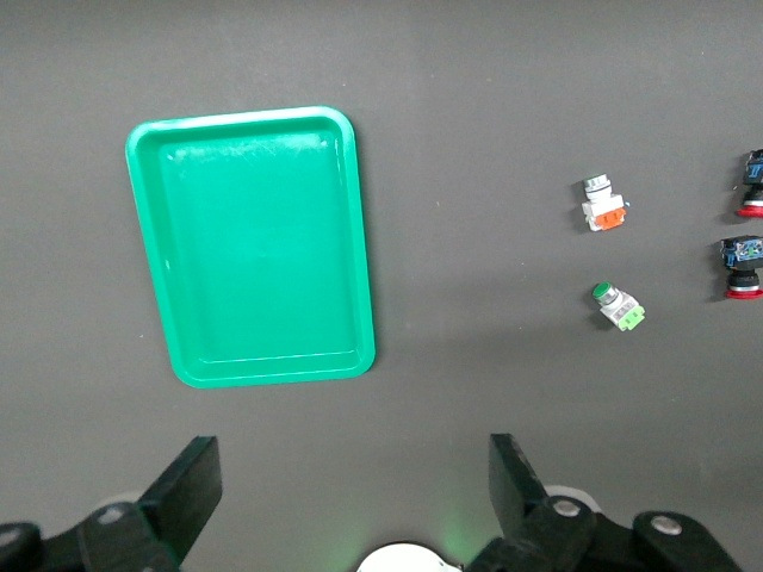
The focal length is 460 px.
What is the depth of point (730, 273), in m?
0.583
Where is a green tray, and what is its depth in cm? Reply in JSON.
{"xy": [247, 197], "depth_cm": 56.6}
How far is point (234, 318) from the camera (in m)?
0.607
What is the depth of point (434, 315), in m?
0.605
